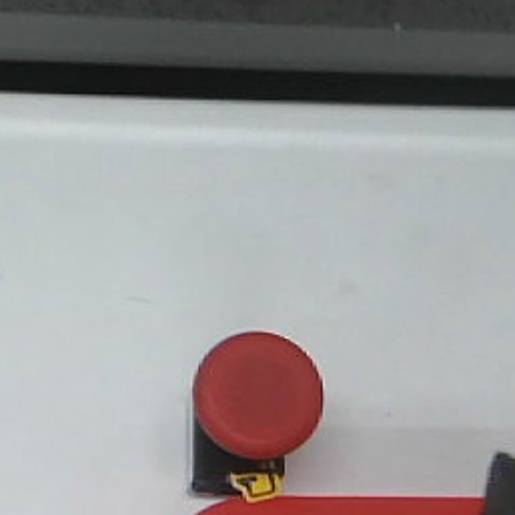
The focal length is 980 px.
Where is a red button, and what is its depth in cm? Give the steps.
Position in the image: (257, 387)
Edges: (195, 394), (321, 394)
Apparent size = 321 - 195 = 126 px
Real size: about 3.7 cm
Depth = focal length * real size / apparent size = 980 * 3.7 / 126 = 28.8 cm
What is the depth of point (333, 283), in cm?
38.5
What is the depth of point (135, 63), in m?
0.405
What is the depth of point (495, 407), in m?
0.366
